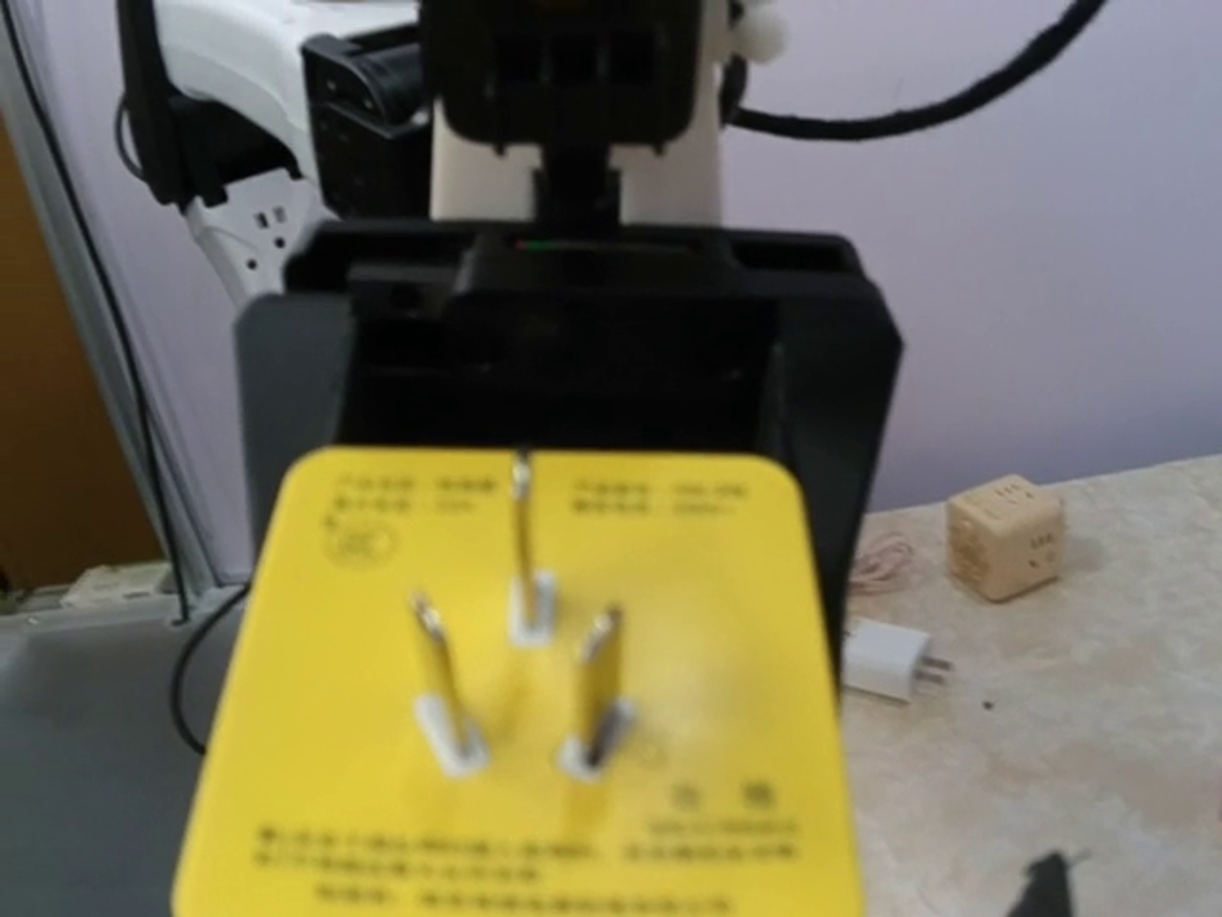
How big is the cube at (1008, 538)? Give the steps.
Physical span ≈ 7.4 cm
Endpoints: (948, 538), (1062, 538)
Span in pixels = 1062 - 948 = 114 px
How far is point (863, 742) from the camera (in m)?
0.51
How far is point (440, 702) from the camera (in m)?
0.08
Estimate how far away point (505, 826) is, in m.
0.08
